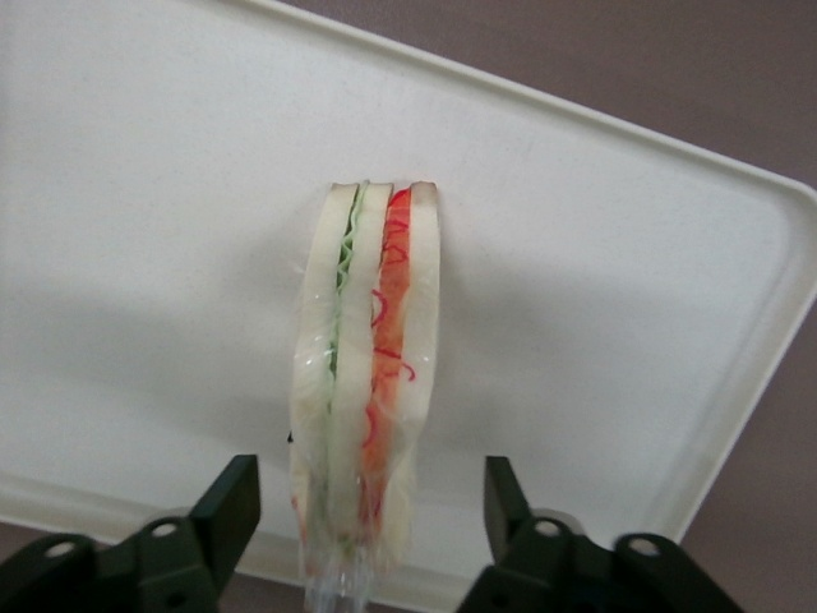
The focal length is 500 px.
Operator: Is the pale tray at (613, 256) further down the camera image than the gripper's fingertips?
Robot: No.
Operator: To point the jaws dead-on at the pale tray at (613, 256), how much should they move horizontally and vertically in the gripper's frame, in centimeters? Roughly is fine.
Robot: The in-plane displacement from the gripper axis to the pale tray at (613, 256) amounts to 11 centimetres right and 7 centimetres up.
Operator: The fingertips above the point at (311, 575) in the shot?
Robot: Yes.
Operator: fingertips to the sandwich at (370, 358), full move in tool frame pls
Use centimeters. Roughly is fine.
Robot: Left: 0 centimetres, up: 4 centimetres and forward: 1 centimetre.
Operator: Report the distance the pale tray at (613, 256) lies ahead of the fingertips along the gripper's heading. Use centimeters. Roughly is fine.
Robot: 8 centimetres.
